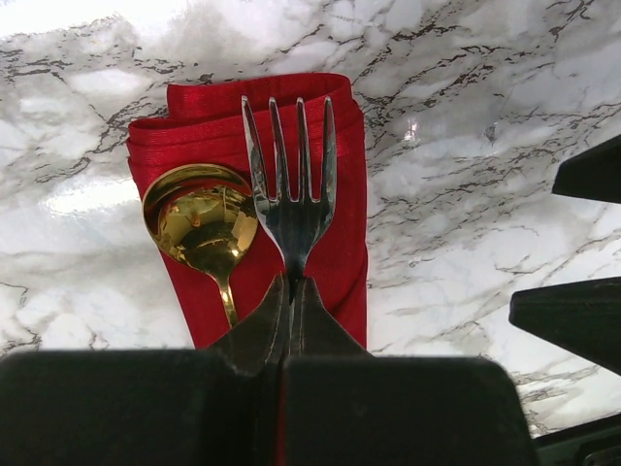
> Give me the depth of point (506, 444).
I'd say 2.8 cm.
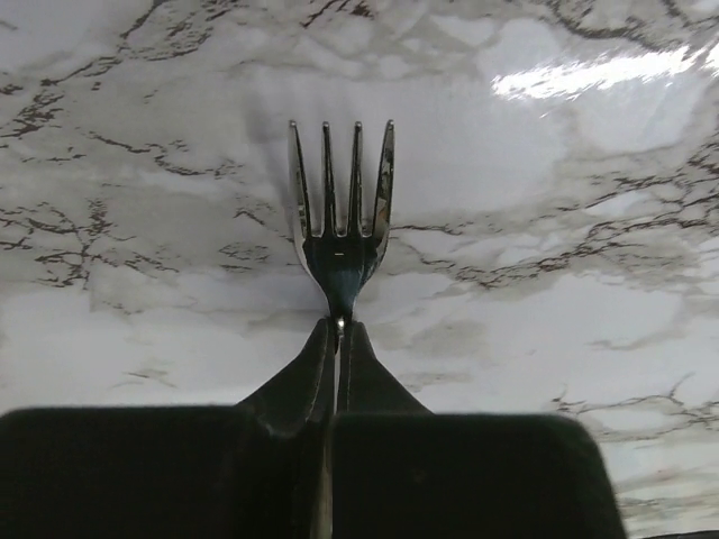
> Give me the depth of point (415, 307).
I'd say 14.9 cm.
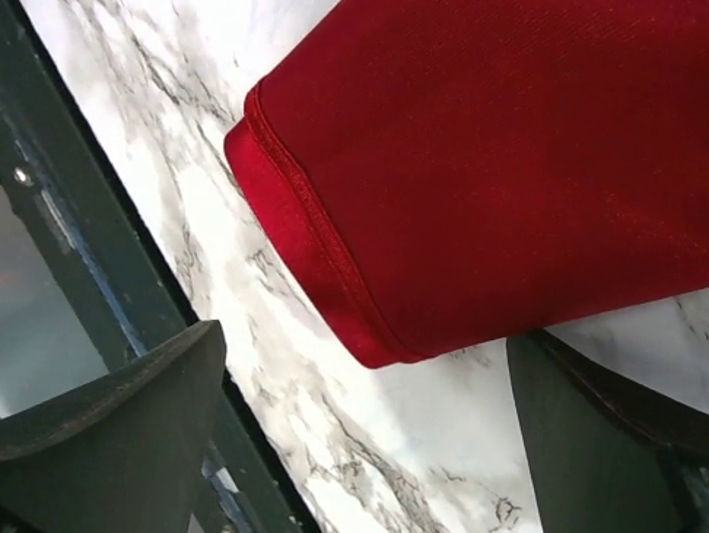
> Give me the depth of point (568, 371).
I'd say 10.3 cm.
